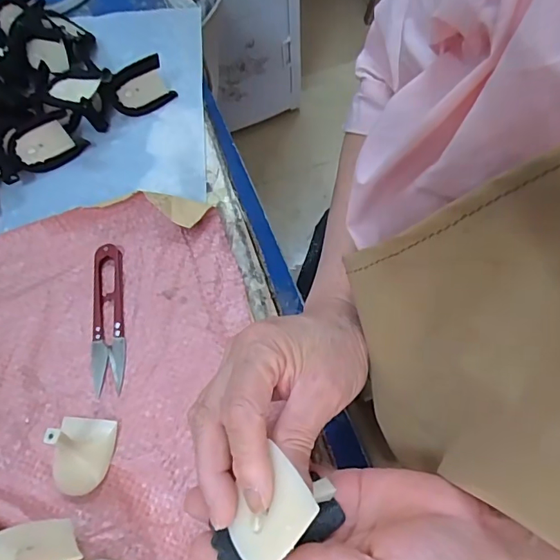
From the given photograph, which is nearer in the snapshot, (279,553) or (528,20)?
(528,20)

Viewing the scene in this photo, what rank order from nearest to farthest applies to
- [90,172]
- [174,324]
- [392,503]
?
[392,503] < [174,324] < [90,172]

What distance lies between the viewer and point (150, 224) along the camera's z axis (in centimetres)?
39.1

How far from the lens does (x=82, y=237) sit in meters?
0.39

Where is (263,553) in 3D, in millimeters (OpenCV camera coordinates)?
(-7, 123, 213)

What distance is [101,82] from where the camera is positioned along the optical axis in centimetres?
40.6

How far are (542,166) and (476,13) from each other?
0.268ft

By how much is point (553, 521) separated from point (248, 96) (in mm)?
1077

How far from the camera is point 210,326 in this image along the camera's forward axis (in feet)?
1.19

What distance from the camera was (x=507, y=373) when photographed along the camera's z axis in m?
0.21

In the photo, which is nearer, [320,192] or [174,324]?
[174,324]

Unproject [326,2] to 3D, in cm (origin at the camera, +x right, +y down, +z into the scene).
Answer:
(12.4, -74.6, 127.0)

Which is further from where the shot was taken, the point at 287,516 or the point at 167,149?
the point at 167,149

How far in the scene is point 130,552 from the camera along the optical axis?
307 mm

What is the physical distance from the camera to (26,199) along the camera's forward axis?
411 mm

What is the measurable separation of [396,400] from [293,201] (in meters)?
0.91

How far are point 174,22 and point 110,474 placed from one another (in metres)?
0.42

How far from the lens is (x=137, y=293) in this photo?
0.37 m

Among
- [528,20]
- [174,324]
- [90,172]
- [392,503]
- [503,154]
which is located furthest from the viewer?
[90,172]

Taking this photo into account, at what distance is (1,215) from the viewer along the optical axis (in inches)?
16.01

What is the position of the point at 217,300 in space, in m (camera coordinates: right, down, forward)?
(-0.049, 0.016, 0.369)

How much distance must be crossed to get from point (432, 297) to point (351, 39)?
1.24 m

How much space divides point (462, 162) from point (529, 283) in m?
0.06
